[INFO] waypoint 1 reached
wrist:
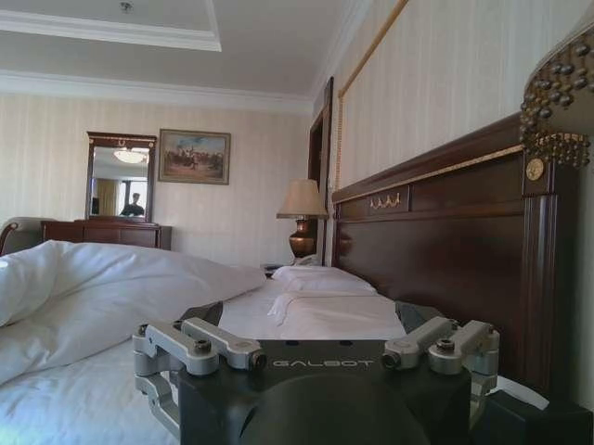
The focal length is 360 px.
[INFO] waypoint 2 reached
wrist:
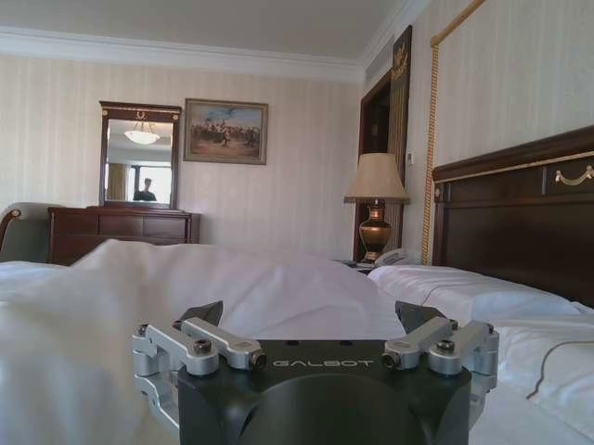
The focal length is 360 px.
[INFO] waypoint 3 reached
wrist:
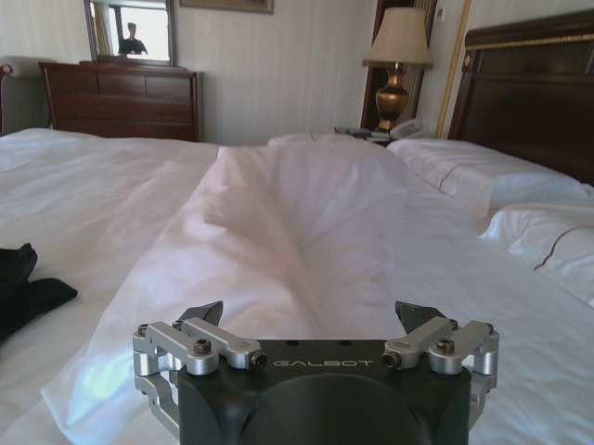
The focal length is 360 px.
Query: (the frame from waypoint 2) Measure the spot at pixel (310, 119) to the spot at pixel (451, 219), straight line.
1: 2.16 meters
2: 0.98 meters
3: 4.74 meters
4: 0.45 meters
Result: 1
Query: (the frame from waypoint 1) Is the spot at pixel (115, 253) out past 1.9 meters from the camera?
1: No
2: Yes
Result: 1
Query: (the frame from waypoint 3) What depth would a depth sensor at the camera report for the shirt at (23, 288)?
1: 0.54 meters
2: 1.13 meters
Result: 1
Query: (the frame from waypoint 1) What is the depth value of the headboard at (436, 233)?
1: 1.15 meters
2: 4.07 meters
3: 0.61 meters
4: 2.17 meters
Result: 1
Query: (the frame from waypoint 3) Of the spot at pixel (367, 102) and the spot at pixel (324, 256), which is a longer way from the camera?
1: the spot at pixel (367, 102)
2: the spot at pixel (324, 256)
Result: 1
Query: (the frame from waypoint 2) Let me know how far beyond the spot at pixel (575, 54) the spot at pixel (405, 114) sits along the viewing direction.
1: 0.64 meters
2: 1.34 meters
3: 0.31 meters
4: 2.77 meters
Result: 2
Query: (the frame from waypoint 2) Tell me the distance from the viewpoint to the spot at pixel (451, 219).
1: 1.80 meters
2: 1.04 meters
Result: 1
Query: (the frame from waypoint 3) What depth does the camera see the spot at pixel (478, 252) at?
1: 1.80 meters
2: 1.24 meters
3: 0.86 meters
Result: 3
